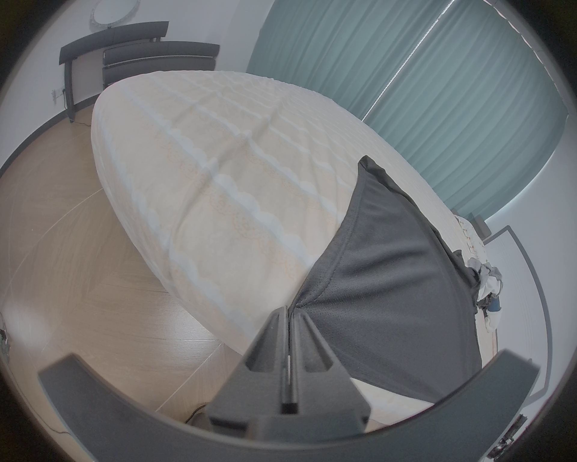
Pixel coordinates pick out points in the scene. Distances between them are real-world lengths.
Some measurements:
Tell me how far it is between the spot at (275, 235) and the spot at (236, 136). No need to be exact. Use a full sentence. The vector from the spot at (275, 235) to the spot at (236, 136) has a length of 15 cm.
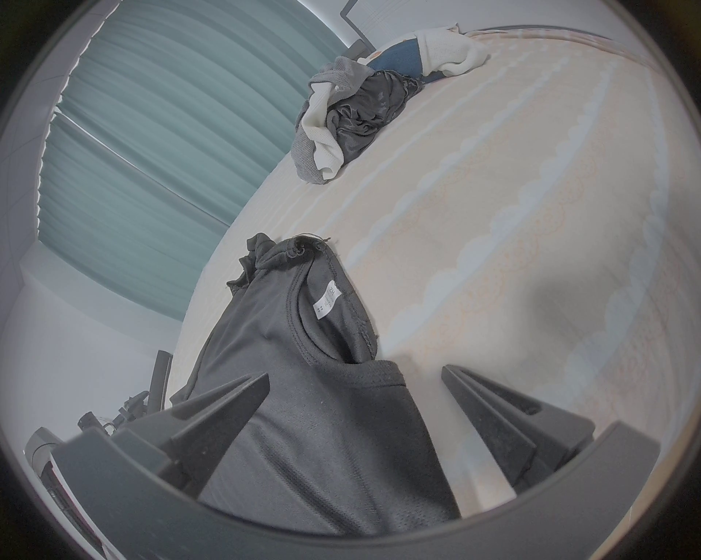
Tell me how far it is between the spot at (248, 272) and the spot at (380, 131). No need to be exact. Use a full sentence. The vector from the spot at (248, 272) to the spot at (380, 131) has a length of 31 cm.
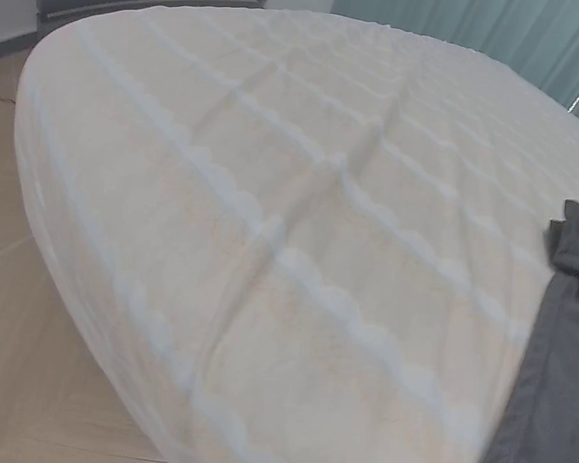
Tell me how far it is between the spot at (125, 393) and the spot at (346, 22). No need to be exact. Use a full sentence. The vector from the spot at (125, 393) to the spot at (346, 22) has a length of 69 cm.
